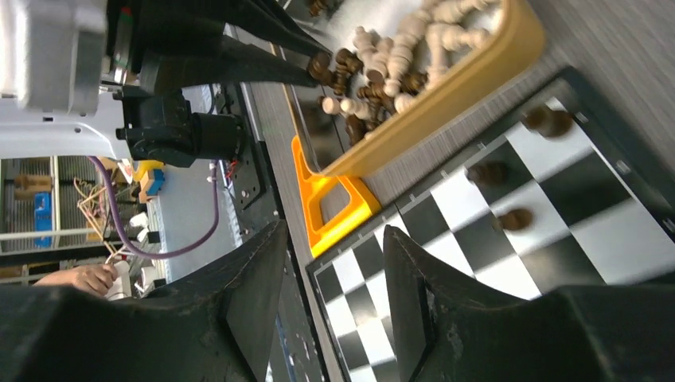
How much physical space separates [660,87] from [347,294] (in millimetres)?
255

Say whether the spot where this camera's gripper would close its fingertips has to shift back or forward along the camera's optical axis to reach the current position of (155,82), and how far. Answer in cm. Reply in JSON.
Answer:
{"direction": "forward", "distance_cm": 2.6}

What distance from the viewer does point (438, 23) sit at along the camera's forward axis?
0.774 ft

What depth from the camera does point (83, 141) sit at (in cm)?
35.8

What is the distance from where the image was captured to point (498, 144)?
0.211 m

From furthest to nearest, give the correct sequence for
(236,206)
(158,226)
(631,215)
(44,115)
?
(158,226) > (236,206) > (44,115) > (631,215)

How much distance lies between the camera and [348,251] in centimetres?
31.2

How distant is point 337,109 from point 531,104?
0.155 meters

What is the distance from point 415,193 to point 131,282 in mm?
920

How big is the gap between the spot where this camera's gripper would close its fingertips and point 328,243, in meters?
0.189

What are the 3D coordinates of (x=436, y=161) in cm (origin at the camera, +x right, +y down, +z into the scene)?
(7.4, -2.3, 26.1)

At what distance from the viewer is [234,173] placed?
49.9cm

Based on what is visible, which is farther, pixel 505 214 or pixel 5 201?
pixel 5 201

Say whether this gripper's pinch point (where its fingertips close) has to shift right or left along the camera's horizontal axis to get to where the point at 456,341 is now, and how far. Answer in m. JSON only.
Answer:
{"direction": "right", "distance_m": 0.022}

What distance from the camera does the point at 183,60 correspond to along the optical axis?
18.1 centimetres

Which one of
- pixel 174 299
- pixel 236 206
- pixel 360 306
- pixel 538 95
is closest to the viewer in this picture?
pixel 174 299

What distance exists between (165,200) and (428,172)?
708 millimetres

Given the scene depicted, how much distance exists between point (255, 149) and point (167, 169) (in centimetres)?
40.4

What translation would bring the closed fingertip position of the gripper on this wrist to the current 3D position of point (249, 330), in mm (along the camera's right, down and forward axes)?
(-21, 20, -58)

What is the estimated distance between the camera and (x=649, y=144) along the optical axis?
17.1 centimetres

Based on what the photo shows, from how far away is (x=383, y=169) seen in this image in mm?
299

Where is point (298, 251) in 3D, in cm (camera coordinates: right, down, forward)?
(-4.8, 6.8, 39.8)

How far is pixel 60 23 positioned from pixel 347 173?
0.206 metres

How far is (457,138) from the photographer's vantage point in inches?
9.77

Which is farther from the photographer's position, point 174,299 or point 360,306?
point 360,306

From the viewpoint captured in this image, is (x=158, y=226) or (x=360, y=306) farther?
(x=158, y=226)

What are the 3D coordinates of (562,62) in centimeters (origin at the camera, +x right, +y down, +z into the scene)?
(13.0, -7.5, 19.8)
